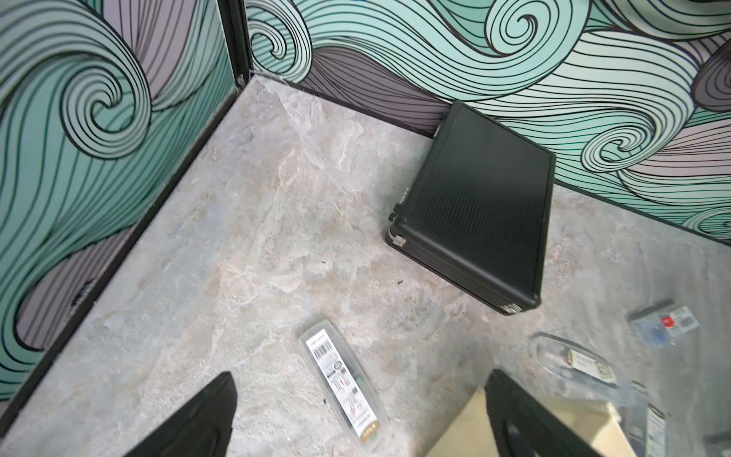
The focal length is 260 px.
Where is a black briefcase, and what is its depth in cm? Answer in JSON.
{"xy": [468, 219], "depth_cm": 35.6}
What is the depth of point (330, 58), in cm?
47.0
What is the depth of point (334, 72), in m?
0.487
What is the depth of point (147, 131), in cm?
34.8
